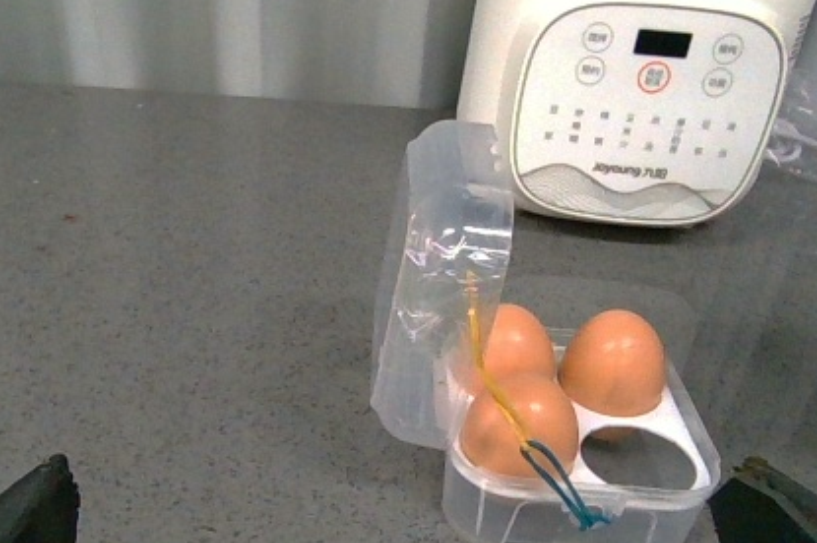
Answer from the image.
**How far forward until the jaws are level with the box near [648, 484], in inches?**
5.7

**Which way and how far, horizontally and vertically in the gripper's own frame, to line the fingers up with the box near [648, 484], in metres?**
0.112 to the right, 0.130 down

